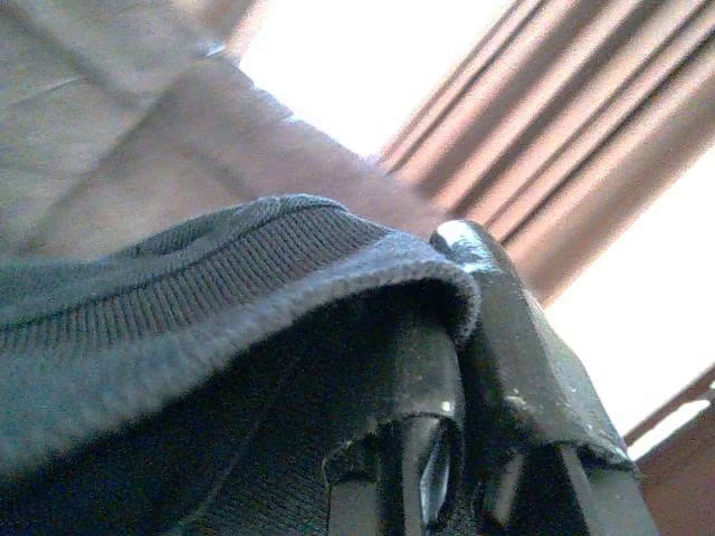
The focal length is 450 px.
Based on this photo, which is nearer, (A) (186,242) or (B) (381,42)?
(A) (186,242)

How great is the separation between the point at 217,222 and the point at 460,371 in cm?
5.3

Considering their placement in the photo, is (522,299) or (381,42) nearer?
(522,299)

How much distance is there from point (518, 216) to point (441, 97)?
0.34m

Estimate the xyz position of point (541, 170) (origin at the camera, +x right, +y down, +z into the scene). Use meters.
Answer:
(0.420, -0.208, 1.050)

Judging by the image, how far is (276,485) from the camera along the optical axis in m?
0.08

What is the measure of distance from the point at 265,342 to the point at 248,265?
13 mm

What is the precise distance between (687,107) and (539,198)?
351mm

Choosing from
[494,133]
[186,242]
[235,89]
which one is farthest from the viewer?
[494,133]

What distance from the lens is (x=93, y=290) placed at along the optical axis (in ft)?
0.25

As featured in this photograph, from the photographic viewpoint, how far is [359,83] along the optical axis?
0.97 meters

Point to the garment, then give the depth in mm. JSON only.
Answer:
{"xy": [223, 302], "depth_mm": 70}

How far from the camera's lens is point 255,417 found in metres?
0.08

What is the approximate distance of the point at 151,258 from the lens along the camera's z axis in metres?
0.09

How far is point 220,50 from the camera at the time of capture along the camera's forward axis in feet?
2.76

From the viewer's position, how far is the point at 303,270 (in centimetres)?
7.2

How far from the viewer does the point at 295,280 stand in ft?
0.23

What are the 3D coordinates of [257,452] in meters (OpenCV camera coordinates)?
(-0.018, 0.034, 0.080)
